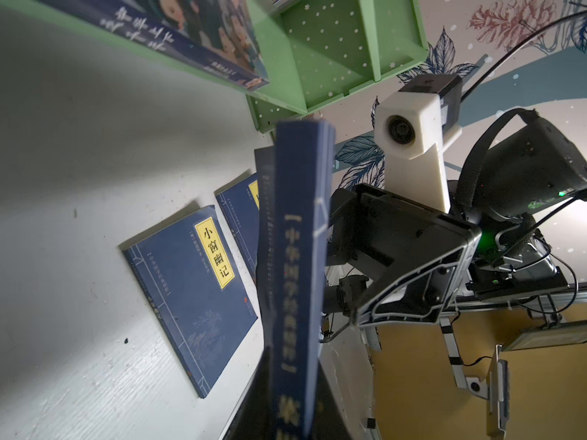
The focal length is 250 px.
Compared with point [132, 235], is point [78, 242] closer to the camera? (yes/no)
Answer:
Yes
Compared with point [222, 185], is point [526, 173] closer to the camera? (yes/no)
Answer:
Yes
Compared with point [88, 289], is point [166, 208] closer to the camera? (yes/no)
Answer:
No
please estimate depth for point [117, 131]
Roughly is fine.
Answer:
It's about 27 cm away.
